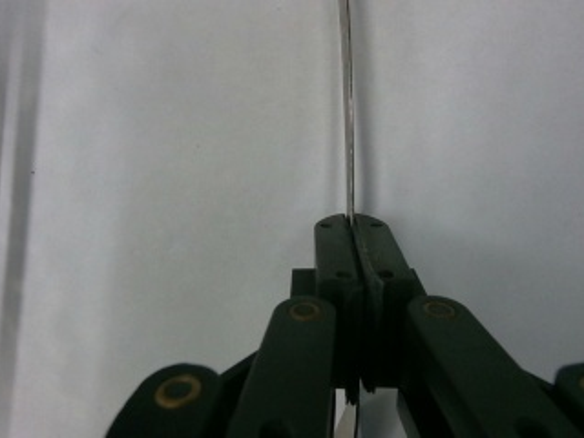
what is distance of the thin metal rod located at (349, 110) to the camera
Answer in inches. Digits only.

4.2

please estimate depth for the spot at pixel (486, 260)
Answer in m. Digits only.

0.102

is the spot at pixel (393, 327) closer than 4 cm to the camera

no

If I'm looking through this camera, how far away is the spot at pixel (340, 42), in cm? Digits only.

10.6

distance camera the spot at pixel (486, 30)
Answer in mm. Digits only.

96

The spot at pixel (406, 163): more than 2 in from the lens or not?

yes

